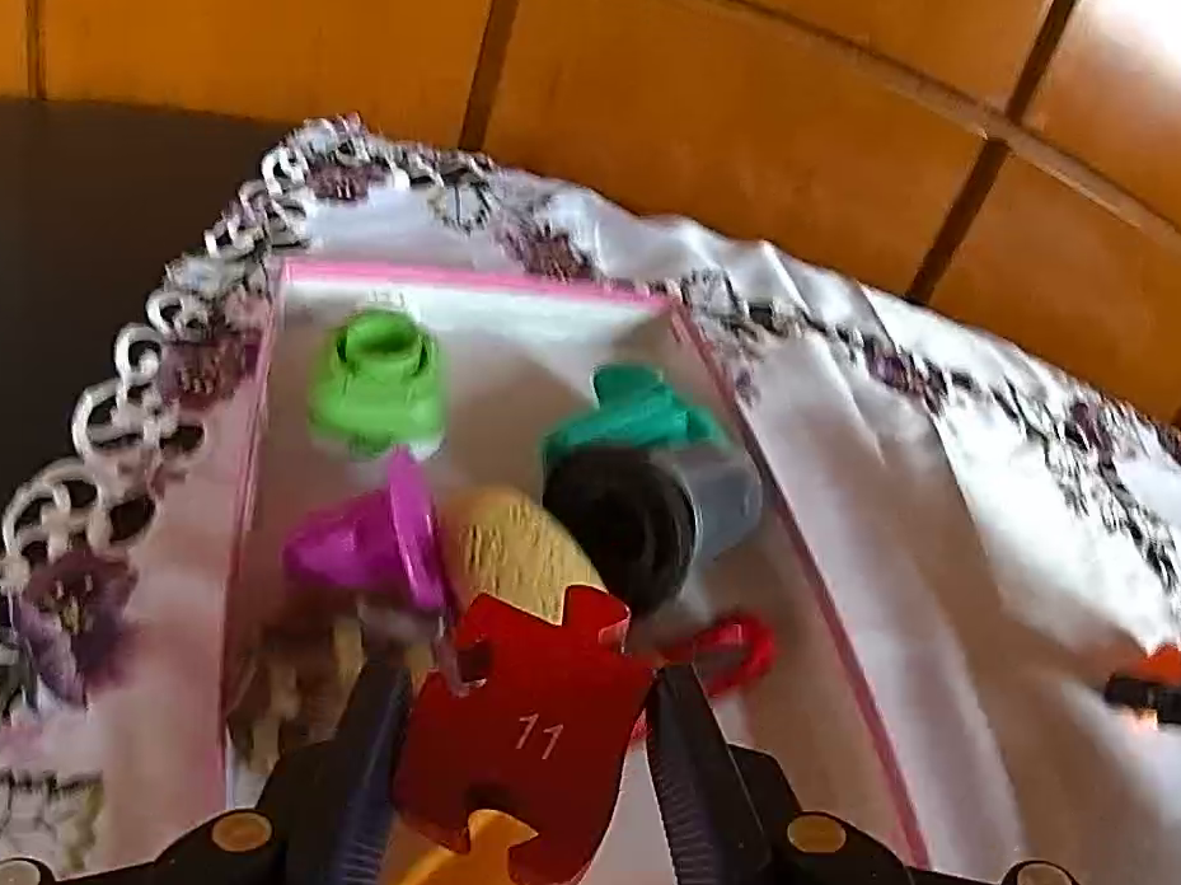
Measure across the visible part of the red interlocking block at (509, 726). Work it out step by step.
Actual size ≈ 3.2 cm
Endpoints: (416, 700), (623, 759)
Apparent size = √((623 - 416)² + (759 - 700)²) = 215 px
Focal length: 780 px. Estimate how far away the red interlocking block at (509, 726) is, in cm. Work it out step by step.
Distance = focal length × actual size / apparent size = 780 × 3.2 / 215 = 11.6 cm
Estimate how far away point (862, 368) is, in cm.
43.5
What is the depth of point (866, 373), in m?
0.431
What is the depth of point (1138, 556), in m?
0.395
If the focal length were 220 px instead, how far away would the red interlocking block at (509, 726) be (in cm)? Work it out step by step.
Distance = focal length × actual size / apparent size = 220 × 3.2 / 215 = 3.3 cm
